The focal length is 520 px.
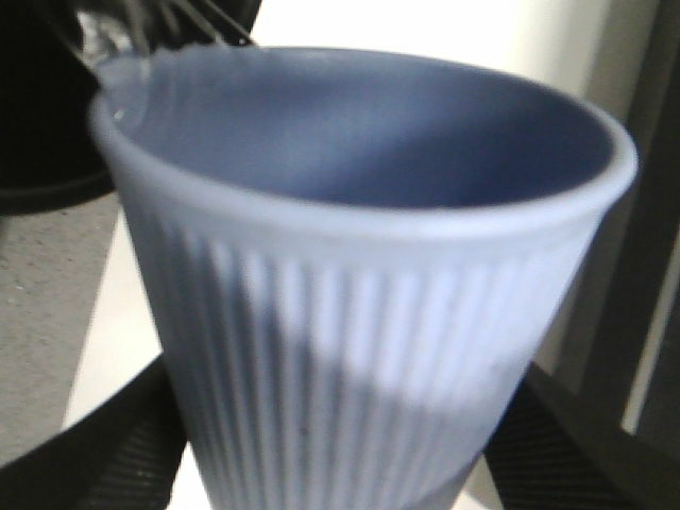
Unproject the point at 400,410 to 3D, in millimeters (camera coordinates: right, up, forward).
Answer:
(7, -22, 68)

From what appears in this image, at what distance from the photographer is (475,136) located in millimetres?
113

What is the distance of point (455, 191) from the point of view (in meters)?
0.119

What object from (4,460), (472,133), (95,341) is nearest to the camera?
(472,133)

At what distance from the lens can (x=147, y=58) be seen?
9.3 cm

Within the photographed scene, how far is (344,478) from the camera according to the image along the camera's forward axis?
0.251 ft

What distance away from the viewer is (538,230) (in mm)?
56

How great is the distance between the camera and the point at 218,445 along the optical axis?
0.083m

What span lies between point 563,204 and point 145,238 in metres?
0.049

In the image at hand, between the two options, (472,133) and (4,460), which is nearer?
(472,133)

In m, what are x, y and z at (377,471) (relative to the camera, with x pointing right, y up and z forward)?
(0.005, -0.033, 0.076)

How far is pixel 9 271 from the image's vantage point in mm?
293

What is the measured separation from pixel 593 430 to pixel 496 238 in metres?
0.047

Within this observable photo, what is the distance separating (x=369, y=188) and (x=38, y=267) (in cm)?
26.7

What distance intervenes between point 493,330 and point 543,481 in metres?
0.041

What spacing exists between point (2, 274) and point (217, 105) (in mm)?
249

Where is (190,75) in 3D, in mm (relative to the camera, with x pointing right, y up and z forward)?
(-29, 31, 98)

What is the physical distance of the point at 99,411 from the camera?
87 mm

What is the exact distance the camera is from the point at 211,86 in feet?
0.338

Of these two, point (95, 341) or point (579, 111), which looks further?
point (95, 341)

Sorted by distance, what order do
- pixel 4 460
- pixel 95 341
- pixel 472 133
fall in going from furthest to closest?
1. pixel 95 341
2. pixel 4 460
3. pixel 472 133

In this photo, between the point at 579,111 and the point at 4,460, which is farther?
the point at 4,460

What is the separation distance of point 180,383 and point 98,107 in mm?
42
